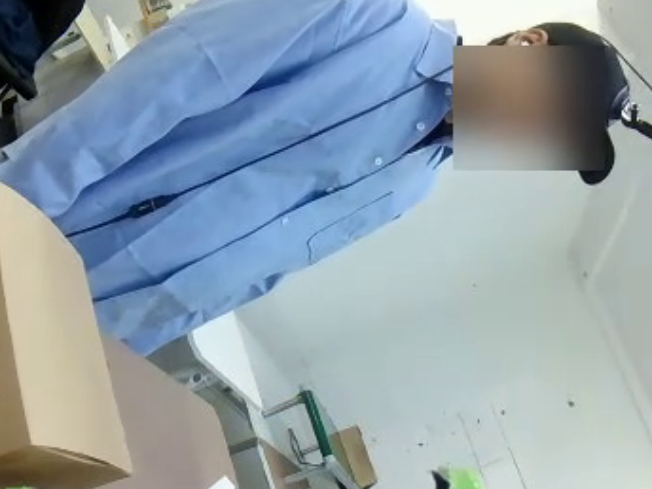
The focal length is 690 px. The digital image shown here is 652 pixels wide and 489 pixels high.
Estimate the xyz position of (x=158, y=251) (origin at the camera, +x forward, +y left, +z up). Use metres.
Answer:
(0.896, 0.222, -0.007)

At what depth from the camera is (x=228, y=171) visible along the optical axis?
89.3cm

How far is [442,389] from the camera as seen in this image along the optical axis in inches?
158.05

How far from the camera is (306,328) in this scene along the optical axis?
13.779 ft

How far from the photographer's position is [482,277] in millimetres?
4254

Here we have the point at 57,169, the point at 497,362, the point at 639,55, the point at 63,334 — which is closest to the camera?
the point at 63,334

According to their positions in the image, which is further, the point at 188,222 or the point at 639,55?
the point at 639,55

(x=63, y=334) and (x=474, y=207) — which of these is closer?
(x=63, y=334)

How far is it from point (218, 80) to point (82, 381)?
412 mm

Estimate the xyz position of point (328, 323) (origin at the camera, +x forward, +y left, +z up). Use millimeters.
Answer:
(4210, -21, -480)

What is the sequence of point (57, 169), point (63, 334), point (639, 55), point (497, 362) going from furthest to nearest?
point (497, 362)
point (639, 55)
point (57, 169)
point (63, 334)

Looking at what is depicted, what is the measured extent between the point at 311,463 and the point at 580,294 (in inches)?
100.75

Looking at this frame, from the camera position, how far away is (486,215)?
3.86 metres

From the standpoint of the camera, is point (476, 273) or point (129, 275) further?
point (476, 273)

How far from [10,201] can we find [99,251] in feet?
1.12

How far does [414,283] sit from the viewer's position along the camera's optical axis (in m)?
4.15

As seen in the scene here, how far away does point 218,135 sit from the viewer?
2.811 feet

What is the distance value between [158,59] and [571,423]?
3.65 meters

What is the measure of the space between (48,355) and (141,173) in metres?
0.38

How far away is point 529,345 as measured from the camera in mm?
4100

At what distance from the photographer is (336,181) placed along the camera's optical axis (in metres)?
0.96

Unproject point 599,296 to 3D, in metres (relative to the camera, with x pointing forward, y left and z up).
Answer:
(4.194, -1.769, -0.303)

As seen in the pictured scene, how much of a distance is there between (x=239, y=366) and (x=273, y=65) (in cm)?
125.6
